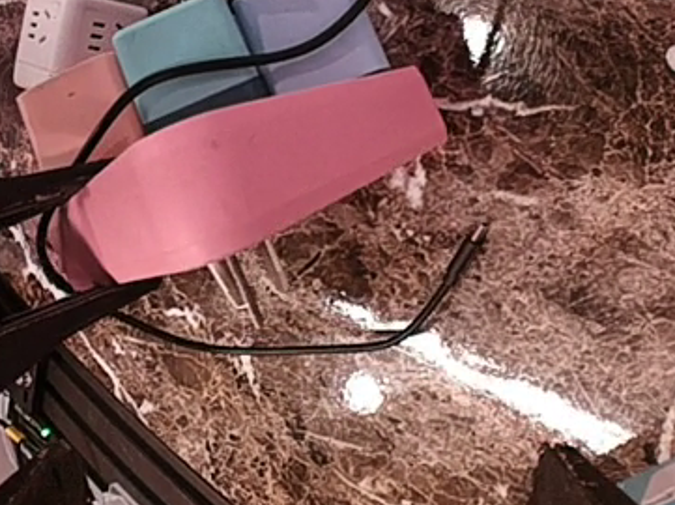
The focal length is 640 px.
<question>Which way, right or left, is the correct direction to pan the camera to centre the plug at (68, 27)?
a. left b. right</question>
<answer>a</answer>
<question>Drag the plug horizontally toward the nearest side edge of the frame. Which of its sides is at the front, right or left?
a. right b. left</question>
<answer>b</answer>
